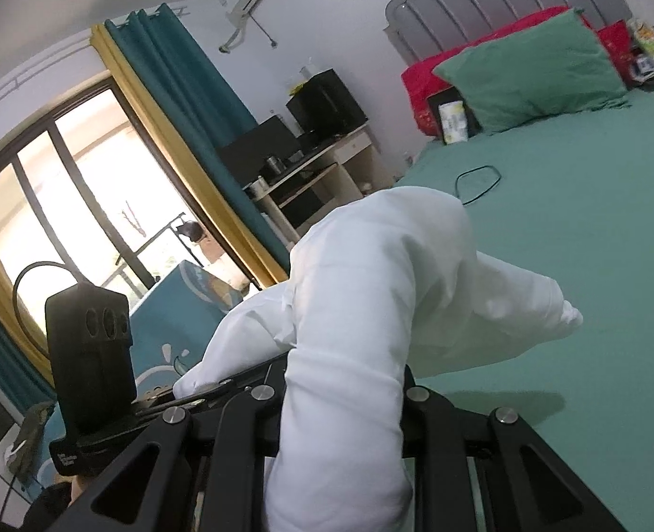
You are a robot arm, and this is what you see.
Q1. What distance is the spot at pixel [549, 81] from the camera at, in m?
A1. About 0.60 meters.

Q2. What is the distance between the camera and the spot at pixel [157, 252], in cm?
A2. About 275 centimeters.

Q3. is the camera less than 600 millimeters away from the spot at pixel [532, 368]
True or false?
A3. True.

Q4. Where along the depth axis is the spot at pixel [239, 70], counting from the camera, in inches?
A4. About 73 inches.

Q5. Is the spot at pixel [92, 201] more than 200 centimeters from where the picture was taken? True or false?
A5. False.

